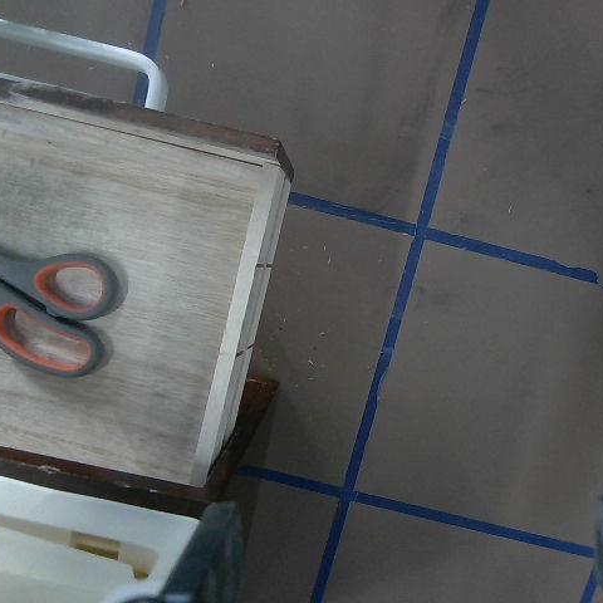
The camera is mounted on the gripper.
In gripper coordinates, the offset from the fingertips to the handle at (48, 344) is 21.6 centimetres left, 1.0 centimetres up and 20.4 centimetres forward.
